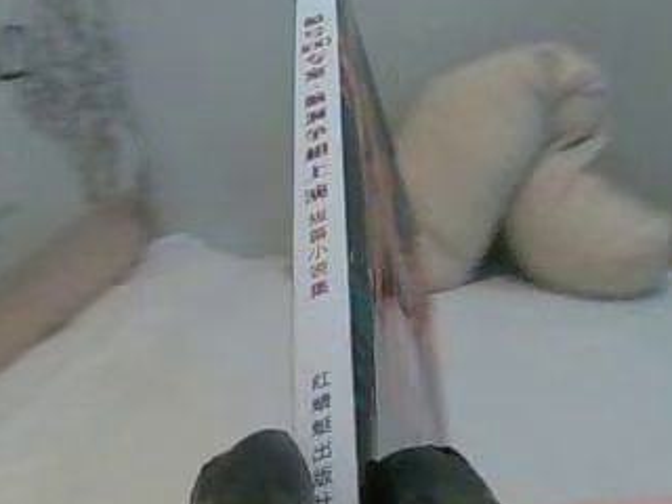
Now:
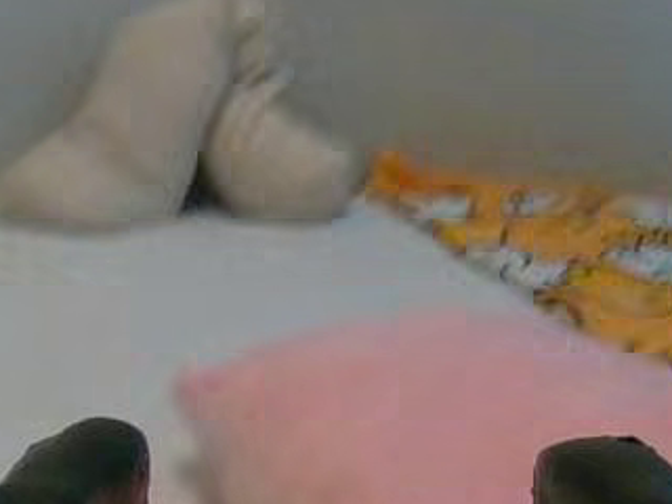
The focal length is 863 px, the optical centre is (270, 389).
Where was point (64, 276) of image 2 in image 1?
hidden
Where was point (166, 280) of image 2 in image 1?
[455, 359]
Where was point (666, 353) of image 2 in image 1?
out of view
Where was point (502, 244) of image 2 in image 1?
out of view
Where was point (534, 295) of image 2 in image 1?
out of view
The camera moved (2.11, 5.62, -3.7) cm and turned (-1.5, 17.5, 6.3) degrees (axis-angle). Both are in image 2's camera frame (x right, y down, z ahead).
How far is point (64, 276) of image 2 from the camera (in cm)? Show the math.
Same point in image 1: hidden, so can't triangulate
Depth ≈ 90.2 cm
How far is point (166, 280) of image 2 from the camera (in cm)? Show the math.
Same point in image 1: (455, 359)
Lens distortion: small
Without the rotation = (455, 359) rotated by (1.5, -17.5, -6.3) degrees = (183, 332)
Parallax in y = 332 − 280 = 52 px
Pixels from centre = 332 − 389 = -57 px
Depth = (focal length × move down − pixels from centre × move ahead) ÷ parallax = (863 × 5.62 − (-57) × (-3.7)) ÷ 52 = (4850.06 − 210.9) ÷ 52 = 4639.16 ÷ 52 = 89.2 cm
